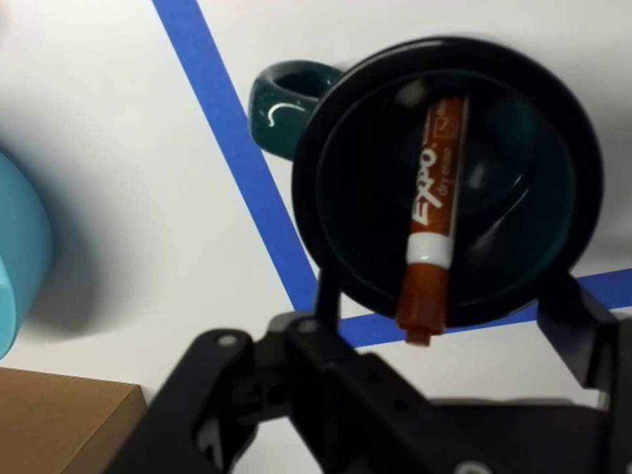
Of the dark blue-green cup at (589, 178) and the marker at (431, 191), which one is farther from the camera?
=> The marker.
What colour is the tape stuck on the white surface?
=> Blue
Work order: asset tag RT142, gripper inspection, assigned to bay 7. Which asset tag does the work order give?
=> The work order gives the asset tag RT142.
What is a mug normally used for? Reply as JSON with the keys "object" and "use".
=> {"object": "mug", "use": "holding drinks such as coffee or tea"}
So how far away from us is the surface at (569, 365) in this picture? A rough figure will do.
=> About 14 cm.
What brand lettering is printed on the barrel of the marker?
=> The marker has the word EXPO printed on it in white letters.
